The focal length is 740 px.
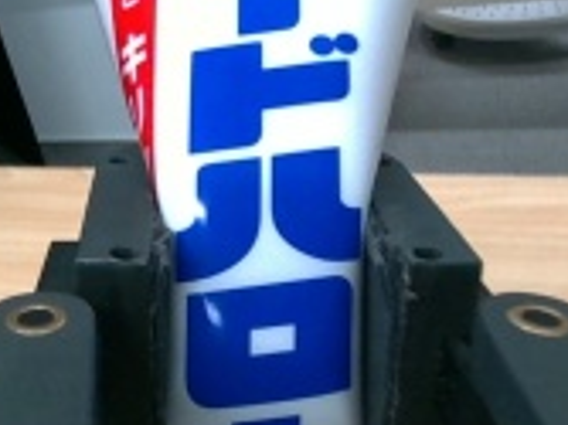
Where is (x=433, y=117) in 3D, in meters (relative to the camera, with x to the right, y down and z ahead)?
(0.303, -0.199, 1.575)

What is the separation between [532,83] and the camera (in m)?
1.614

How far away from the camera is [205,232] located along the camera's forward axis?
8.1 centimetres

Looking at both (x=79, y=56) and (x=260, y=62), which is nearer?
(x=260, y=62)

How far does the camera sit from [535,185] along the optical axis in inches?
15.19

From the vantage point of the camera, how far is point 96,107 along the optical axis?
1.630m

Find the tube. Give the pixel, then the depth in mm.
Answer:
(253,141), 80 mm

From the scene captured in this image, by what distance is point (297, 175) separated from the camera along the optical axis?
0.268 feet

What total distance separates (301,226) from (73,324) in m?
0.028

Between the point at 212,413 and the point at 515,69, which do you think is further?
the point at 515,69

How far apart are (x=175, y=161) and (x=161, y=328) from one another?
18 mm

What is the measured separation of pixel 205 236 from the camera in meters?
0.081

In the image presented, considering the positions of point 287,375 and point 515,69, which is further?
point 515,69

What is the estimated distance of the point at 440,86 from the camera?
1677 millimetres

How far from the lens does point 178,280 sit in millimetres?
81

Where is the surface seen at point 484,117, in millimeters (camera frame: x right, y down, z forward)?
(394, -193, 1535)

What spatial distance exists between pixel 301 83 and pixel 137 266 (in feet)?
0.086

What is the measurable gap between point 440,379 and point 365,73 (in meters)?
0.032
